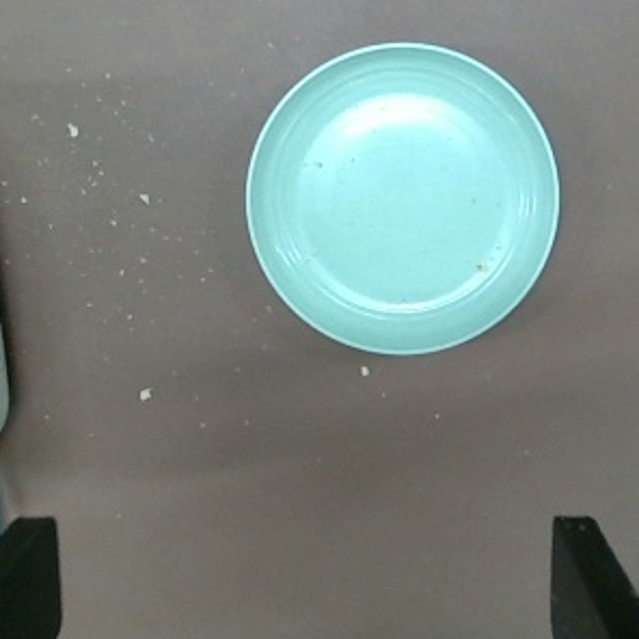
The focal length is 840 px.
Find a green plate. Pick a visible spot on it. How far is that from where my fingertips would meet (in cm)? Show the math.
Where the fingertips would meet: at (308, 534), depth ~ 16.4 cm
Green plate: at (400, 199), depth ~ 54.3 cm
Ahead = object depth - fingertip depth = 54.3 - 16.4 = 37.9 cm
Right of the fingertips ~ 3.6 cm
Down from the fingertips ~ -7.4 cm
Distance = sqrt(ahead**2 + right**2 + down**2) = sqrt(37.9**2 + 3.6**2 + (-7.4)**2) = 38.8 cm
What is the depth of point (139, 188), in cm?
55.4
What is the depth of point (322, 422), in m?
0.567
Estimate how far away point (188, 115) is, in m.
0.548
